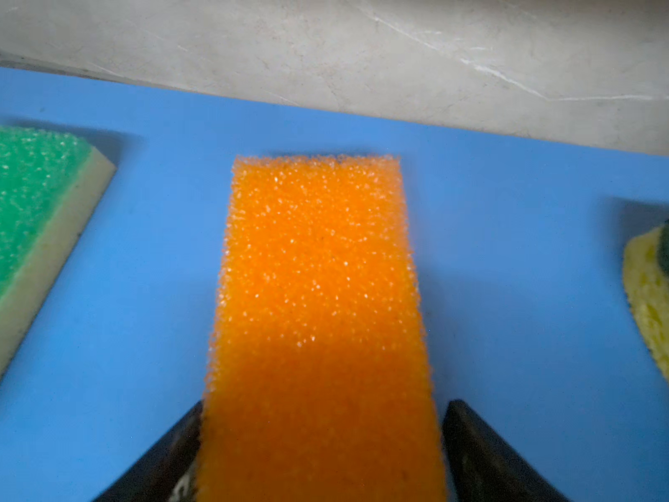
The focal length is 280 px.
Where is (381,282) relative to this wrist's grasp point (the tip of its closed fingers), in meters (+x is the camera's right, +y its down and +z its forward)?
(0.018, -0.040, 0.003)

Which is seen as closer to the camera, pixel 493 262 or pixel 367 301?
pixel 367 301

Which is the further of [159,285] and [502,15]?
[502,15]

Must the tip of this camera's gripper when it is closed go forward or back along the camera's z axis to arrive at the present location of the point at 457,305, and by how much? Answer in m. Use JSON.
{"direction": "forward", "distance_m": 0.021}

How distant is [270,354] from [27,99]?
0.196 metres

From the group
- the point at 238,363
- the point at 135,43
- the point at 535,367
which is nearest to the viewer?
the point at 238,363

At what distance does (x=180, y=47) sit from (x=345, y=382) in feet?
1.357

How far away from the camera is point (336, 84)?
333 mm

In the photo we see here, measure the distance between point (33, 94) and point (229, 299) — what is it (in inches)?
6.90

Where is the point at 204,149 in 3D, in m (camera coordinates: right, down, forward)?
(-0.066, -0.048, 0.144)

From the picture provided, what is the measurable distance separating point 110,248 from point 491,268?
165 millimetres

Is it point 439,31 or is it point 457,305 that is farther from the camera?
point 439,31

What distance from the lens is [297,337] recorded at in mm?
88

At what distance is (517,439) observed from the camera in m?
0.098

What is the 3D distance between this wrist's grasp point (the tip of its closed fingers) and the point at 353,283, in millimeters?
41

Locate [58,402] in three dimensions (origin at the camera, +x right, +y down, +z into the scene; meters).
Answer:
(-0.098, 0.050, 0.098)

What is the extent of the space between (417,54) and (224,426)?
33.3cm

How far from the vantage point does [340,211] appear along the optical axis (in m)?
0.107

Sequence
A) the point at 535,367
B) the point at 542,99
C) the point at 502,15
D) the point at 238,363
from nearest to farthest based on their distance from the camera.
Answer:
the point at 238,363
the point at 535,367
the point at 502,15
the point at 542,99

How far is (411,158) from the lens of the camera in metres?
0.145

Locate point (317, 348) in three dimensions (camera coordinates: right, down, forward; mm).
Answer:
(-5, 28, 87)

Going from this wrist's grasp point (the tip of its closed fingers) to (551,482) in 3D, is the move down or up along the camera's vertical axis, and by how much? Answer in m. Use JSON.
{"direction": "down", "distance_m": 0.021}

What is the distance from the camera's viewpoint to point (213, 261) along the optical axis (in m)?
0.120

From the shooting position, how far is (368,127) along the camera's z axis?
0.153m

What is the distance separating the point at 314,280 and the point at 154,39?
0.403m

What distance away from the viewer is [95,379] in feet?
0.333

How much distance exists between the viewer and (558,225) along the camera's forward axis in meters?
0.132
